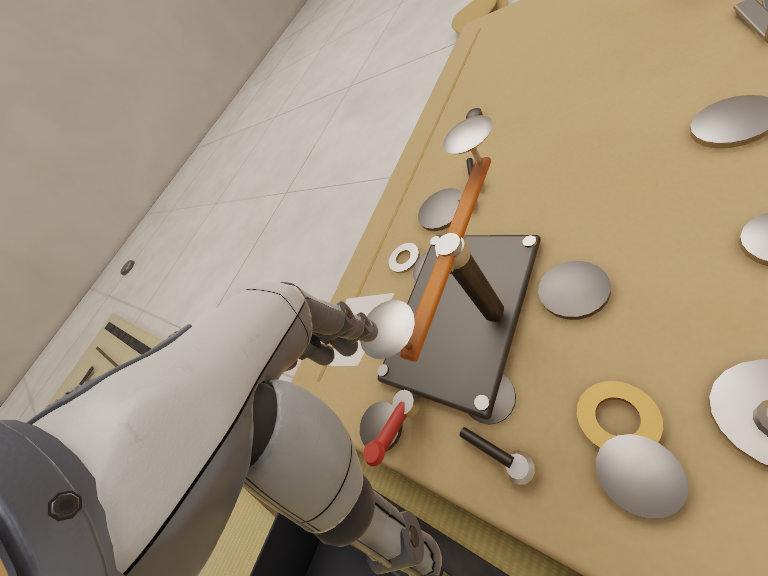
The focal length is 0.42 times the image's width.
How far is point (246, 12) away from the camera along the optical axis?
7.595 ft

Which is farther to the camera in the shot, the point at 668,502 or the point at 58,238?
the point at 58,238

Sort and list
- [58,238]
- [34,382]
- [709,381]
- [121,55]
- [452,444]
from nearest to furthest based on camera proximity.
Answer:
1. [709,381]
2. [452,444]
3. [34,382]
4. [58,238]
5. [121,55]

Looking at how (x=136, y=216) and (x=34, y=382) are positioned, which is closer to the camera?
(x=34, y=382)

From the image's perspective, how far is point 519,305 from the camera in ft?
1.330

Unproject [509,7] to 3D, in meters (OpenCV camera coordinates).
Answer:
(0.290, -0.647, 0.793)

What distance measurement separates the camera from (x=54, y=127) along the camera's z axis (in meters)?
1.671

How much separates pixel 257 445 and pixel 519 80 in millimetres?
751

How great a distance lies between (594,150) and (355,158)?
0.633 meters

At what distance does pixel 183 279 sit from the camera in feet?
3.912

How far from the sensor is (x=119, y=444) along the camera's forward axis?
0.200 ft

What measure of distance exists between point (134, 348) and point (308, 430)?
1.255m

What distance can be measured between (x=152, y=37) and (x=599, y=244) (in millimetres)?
2572

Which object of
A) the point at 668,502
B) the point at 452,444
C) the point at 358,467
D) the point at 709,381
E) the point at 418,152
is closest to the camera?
the point at 358,467

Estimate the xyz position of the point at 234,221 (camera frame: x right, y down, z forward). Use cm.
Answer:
(-52.5, -23.3, 120.6)

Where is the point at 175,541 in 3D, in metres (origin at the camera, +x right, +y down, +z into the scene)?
(-0.037, 0.045, 0.061)

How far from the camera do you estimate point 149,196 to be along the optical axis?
1993mm

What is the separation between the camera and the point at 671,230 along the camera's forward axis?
0.367 meters

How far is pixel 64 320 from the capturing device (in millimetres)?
1764

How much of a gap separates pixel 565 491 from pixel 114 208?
2348 mm

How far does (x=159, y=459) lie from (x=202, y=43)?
110.22 inches

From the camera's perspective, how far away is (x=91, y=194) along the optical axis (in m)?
1.798
